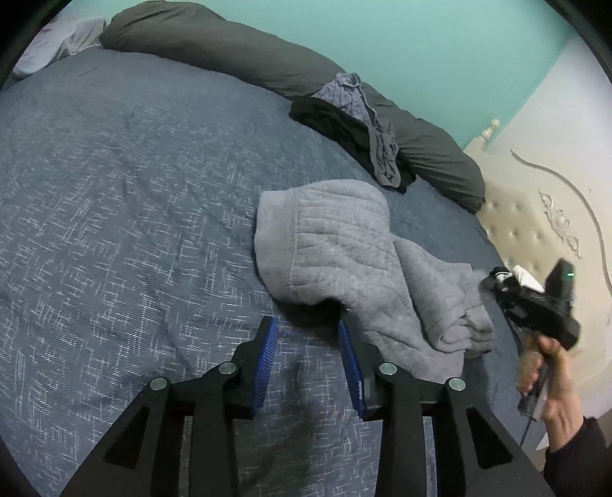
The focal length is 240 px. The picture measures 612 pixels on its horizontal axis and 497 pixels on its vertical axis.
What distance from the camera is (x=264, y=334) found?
3.99 inches

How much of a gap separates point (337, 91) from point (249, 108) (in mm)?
338

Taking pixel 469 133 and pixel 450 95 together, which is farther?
pixel 469 133

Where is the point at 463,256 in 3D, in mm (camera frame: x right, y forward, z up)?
(479, 609, 12)

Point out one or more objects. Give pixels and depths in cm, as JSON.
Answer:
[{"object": "bed", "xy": [114, 191], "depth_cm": 16.1}]

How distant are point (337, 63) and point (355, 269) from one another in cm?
101.4

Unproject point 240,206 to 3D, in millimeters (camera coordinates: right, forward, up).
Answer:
(-71, 242, 58)

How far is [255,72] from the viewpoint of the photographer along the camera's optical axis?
512mm

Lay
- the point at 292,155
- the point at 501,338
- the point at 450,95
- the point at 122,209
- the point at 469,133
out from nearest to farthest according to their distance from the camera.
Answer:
1. the point at 122,209
2. the point at 292,155
3. the point at 501,338
4. the point at 450,95
5. the point at 469,133

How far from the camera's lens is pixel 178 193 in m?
0.205

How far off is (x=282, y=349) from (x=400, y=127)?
85.8cm

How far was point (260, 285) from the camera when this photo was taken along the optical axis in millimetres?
201

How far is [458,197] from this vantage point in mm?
916

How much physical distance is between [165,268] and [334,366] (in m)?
0.163

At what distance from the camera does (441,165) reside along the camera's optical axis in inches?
31.73

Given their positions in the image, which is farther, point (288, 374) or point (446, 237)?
point (446, 237)

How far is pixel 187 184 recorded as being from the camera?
0.217 m

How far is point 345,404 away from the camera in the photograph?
17.5 cm
